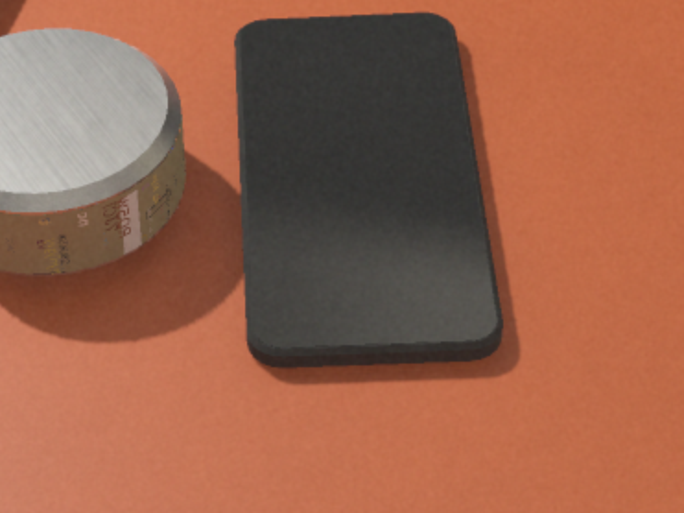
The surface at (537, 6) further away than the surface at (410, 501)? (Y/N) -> Y.
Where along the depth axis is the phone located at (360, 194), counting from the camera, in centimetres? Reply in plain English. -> The camera is 62.1 centimeters from the phone located at (360, 194).
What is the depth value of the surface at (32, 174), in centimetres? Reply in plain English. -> 58.7 centimeters, roughly.
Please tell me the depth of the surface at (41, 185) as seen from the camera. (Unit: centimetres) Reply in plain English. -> I'd estimate 58.4 centimeters.
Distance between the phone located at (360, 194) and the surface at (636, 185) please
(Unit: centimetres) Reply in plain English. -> Around 8.8 centimeters.
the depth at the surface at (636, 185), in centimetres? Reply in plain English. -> The camera is 63.7 centimeters from the surface at (636, 185).
